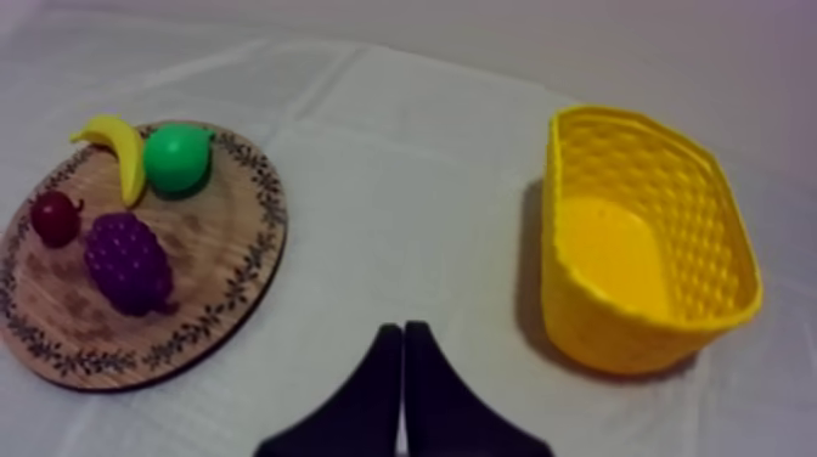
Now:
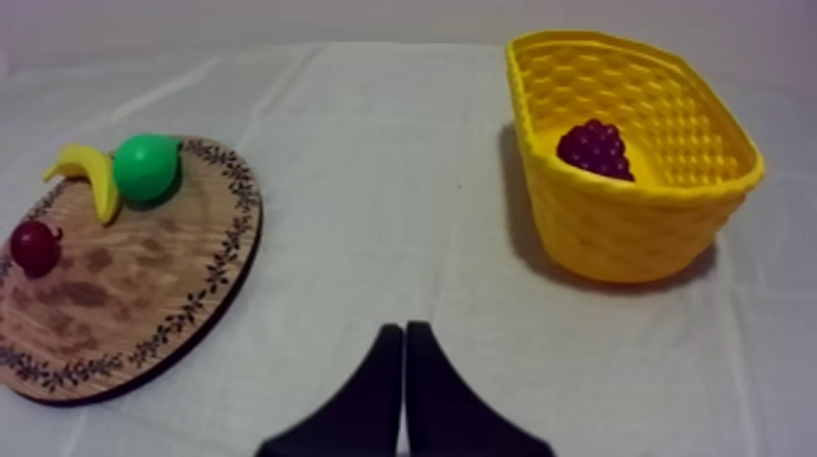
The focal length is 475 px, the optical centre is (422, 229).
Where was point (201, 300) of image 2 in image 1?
[218, 315]
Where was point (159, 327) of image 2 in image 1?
[175, 333]
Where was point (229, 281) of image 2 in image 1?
[247, 300]
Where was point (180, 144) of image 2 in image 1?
[213, 135]
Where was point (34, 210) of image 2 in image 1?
[57, 173]
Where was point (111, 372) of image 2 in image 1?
[124, 369]
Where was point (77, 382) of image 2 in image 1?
[89, 371]
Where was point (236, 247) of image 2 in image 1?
[257, 265]
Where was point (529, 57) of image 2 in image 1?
[571, 127]
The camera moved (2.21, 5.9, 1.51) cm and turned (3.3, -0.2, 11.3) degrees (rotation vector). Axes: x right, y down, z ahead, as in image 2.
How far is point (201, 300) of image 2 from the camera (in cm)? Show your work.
In image 1: (218, 315)
Lens distortion: too large to triangulate
Estimated depth ~ 29.9 cm
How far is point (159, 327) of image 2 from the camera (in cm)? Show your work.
In image 1: (175, 333)
Lens distortion: too large to triangulate
Estimated depth ~ 28.4 cm
